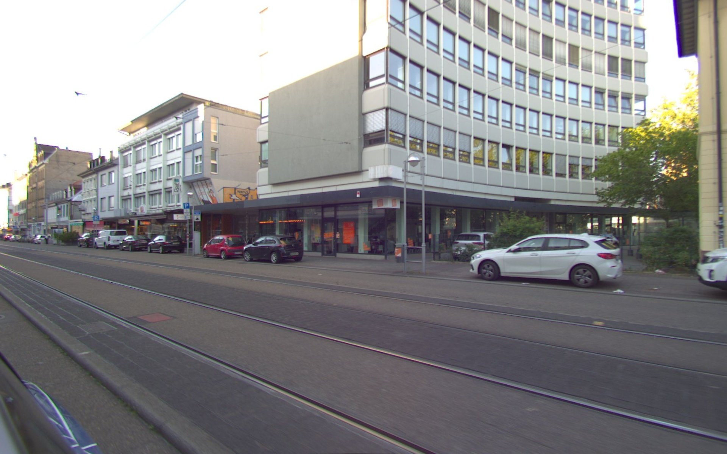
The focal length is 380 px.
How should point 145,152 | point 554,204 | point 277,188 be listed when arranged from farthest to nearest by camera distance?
point 145,152 → point 554,204 → point 277,188

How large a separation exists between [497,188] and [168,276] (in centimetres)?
2312

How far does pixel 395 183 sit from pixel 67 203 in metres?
69.0

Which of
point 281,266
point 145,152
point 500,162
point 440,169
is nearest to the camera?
point 281,266

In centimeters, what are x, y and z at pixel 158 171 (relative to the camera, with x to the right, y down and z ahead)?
(-2176, -575, 4127)

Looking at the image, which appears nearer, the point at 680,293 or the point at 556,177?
the point at 680,293

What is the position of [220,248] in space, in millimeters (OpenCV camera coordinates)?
(-8387, 1366, 23050)

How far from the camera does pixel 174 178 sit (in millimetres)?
38468

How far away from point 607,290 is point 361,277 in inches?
297

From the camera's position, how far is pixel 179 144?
126 feet

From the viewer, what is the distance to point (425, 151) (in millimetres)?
22779

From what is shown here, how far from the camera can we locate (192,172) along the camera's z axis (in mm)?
34883

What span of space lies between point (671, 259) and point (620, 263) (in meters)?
4.99

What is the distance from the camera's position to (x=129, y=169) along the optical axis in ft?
154

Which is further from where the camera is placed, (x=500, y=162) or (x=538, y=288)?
(x=500, y=162)

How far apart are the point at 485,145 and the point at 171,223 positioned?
30232 mm

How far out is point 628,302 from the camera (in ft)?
27.5

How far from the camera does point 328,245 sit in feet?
91.2

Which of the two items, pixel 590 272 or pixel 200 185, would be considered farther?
pixel 200 185

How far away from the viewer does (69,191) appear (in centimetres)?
6884

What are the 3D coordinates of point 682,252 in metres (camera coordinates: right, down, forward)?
(12.15, 0.99, 14.13)

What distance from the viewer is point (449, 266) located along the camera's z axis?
16789mm

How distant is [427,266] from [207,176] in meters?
24.3
